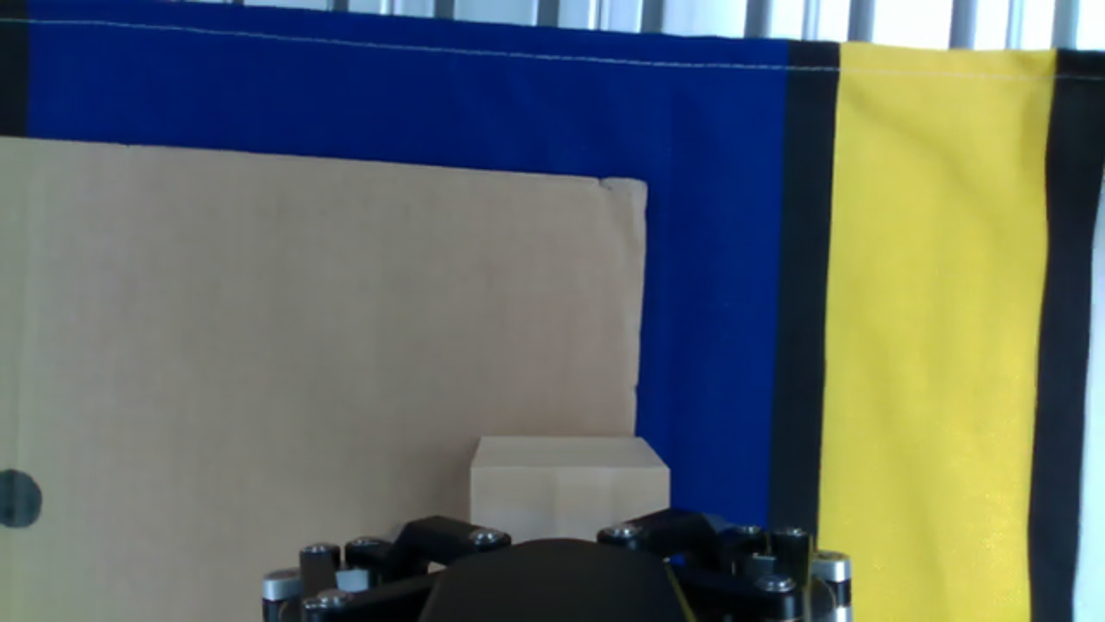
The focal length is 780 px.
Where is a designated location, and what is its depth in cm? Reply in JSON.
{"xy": [14, 498], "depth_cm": 29.0}
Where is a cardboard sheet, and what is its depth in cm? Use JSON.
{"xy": [311, 346], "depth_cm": 29.2}
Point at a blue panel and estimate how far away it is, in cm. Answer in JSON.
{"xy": [717, 296], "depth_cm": 29.7}
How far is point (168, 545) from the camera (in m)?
0.292
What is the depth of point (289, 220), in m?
0.291
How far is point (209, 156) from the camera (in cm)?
29.1
